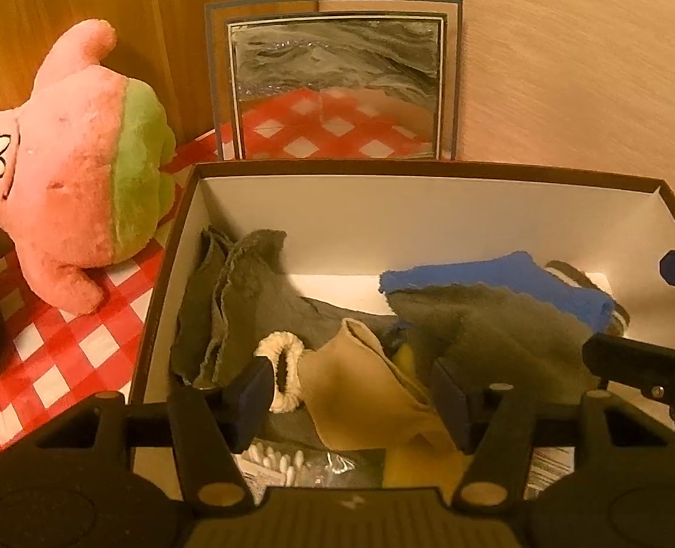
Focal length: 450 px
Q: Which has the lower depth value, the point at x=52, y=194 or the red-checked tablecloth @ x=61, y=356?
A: point at x=52, y=194
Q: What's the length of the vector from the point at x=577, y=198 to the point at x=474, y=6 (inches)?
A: 7.9
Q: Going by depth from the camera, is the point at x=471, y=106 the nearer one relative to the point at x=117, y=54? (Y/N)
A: N
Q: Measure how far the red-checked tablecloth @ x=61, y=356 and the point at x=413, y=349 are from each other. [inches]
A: 10.6
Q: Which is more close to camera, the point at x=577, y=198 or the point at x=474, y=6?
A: point at x=577, y=198
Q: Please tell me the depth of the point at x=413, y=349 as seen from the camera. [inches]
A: 10.3
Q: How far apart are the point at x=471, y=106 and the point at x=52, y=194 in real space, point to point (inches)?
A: 15.0
